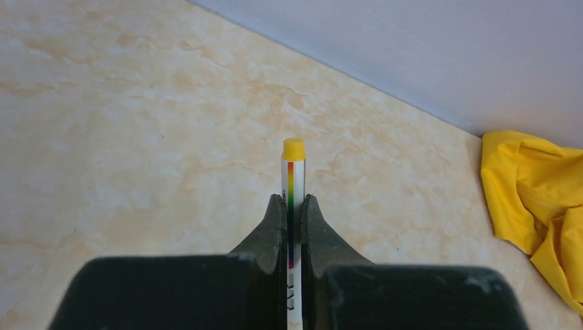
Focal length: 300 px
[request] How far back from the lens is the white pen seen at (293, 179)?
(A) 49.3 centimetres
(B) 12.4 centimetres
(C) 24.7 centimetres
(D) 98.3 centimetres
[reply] (B)
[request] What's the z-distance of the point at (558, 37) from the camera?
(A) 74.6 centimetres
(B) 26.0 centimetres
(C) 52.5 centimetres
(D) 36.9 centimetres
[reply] (D)
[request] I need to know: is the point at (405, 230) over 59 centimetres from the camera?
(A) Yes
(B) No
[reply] (B)
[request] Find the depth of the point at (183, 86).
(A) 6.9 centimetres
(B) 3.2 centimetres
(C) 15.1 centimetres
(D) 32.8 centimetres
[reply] (D)
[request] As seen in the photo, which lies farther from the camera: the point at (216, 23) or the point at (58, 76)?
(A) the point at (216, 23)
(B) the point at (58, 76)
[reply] (A)
